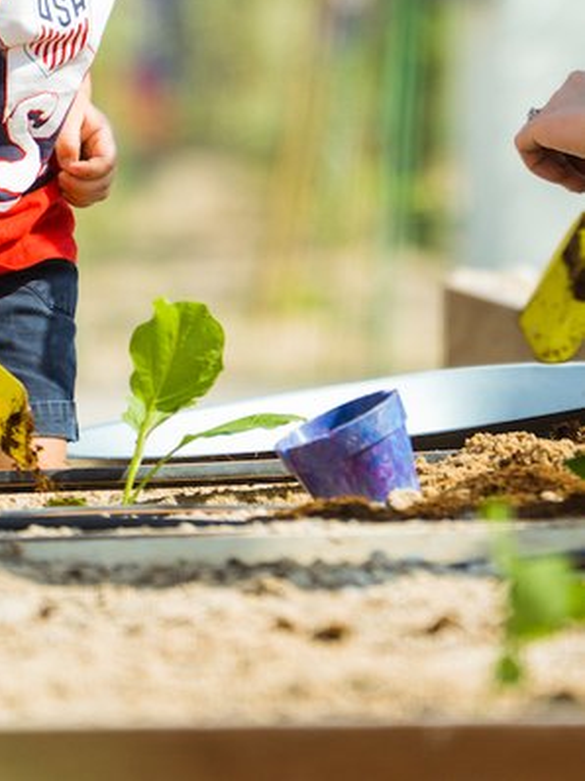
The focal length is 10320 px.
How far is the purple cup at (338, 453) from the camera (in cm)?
656.2
